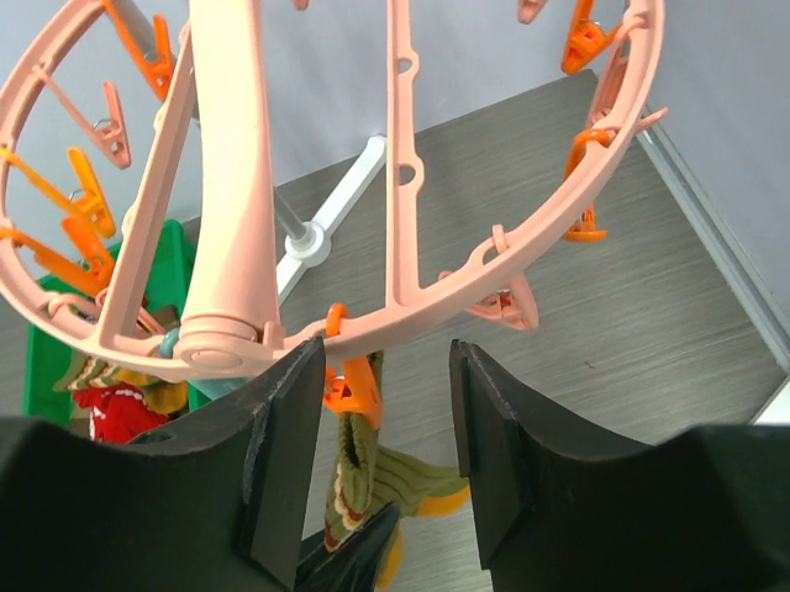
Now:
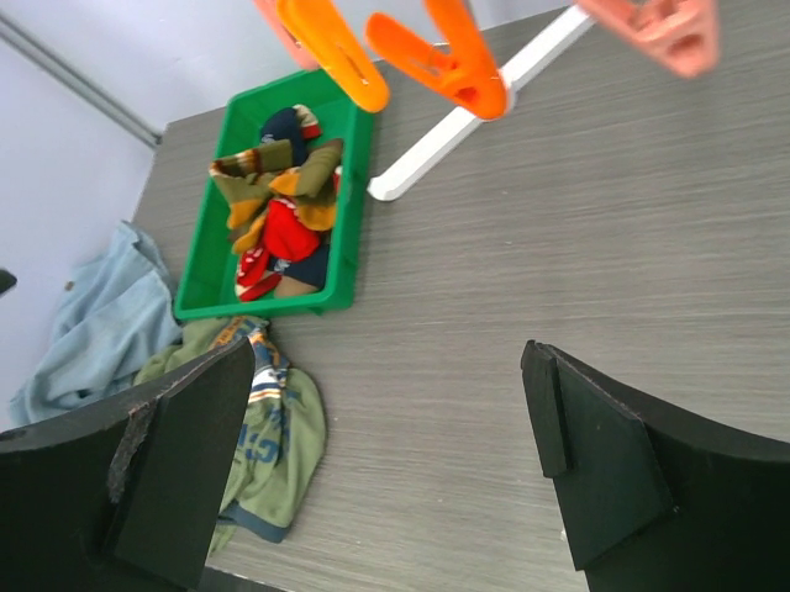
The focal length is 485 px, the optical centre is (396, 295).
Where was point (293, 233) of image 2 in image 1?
[146, 423]
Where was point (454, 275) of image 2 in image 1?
hidden
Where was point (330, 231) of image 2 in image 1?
[183, 408]
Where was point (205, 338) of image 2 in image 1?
hidden
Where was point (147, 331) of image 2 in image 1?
out of view
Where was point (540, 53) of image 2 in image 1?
[341, 203]
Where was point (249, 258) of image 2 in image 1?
hidden
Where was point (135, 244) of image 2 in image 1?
out of view
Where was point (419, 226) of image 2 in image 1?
hidden
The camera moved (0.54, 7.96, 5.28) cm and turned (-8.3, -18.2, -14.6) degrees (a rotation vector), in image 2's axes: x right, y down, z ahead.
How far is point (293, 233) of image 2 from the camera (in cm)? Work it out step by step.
Match in image 1: (146, 423)
Lens distortion: small
Without the rotation = (146, 423) rotated by (8.3, 18.2, 14.6) degrees = (308, 301)
Disparity in y = 301 - 233 = 68 px
Pixels from centre = 301 - 295 = 6 px
Depth = (focal length × move down - pixels from centre × move ahead) / disparity = (485 × 7.96 - 6 × 5.28) / 68 = (3860.6 - 31.68) / 68 = 3828.92 / 68 = 56.3 cm
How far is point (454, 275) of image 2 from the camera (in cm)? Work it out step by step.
Match in image 1: hidden, so can't triangulate
Depth ≈ 53.0 cm
